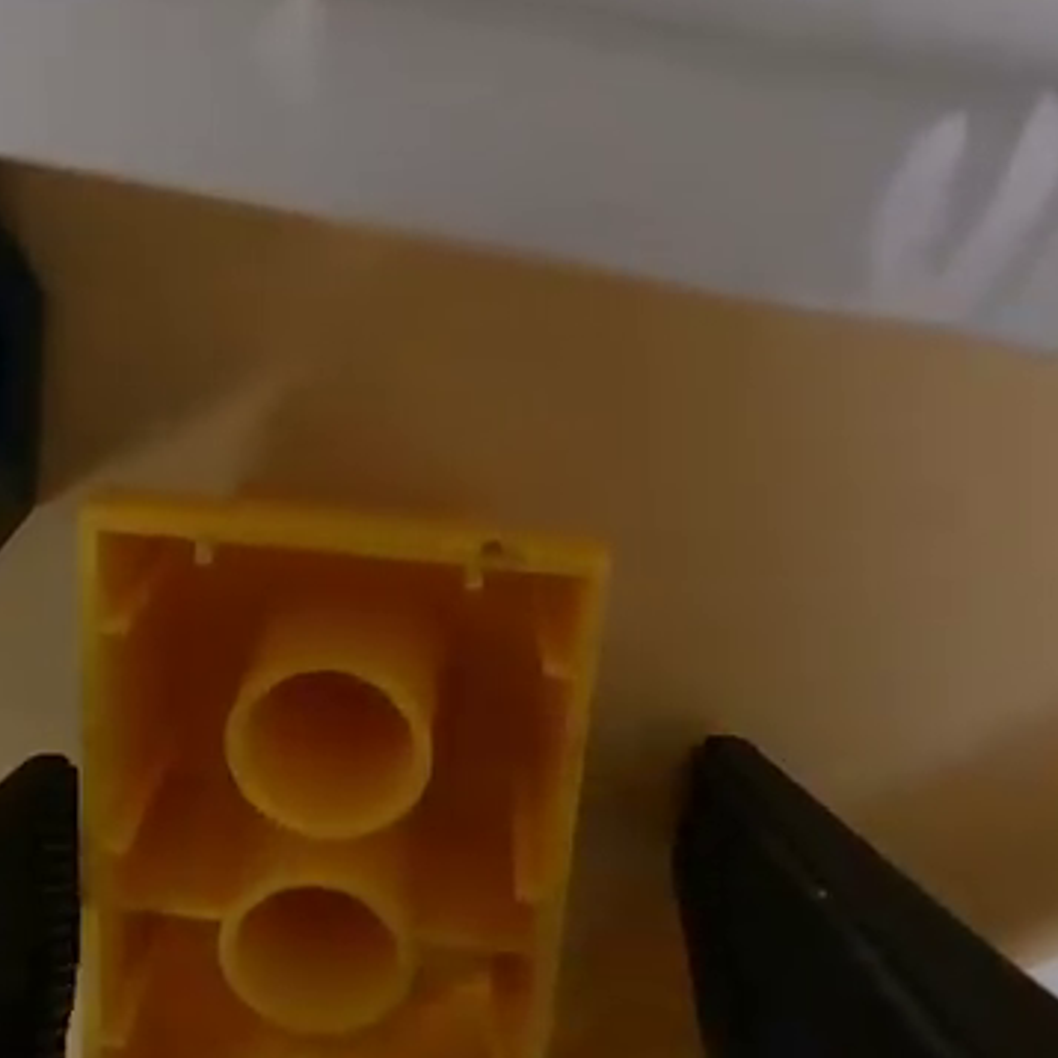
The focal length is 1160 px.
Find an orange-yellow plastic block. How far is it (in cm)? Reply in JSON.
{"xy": [339, 700], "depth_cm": 8.1}
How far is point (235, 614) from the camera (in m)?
0.083
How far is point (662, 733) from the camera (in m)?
0.095
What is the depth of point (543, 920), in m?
0.079
